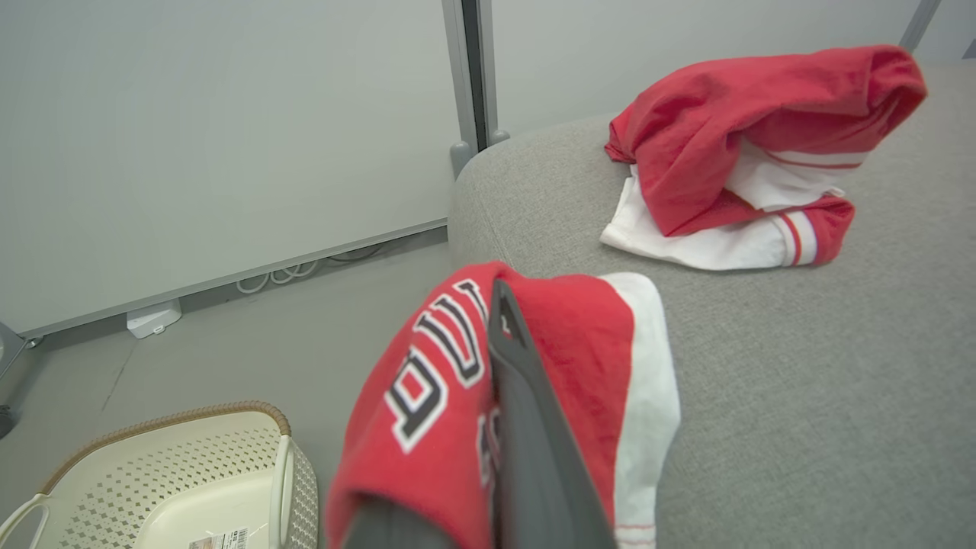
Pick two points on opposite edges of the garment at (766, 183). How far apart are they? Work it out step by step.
Actual span ≈ 12.5 cm
Edges: (757, 57), (772, 265)
Apparent span = sqrt((772 - 757)^2 + (265 - 57)^2) = 209 px
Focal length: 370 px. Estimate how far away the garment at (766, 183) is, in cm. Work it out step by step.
Depth = focal length * actual span / apparent span = 370 * 12.5 / 209 = 22.1 cm
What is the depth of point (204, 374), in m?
0.663
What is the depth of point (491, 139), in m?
0.724
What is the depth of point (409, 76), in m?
0.607
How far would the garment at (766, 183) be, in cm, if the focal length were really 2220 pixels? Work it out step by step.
Depth = focal length * actual span / apparent span = 2220 * 12.5 / 209 = 132.8 cm
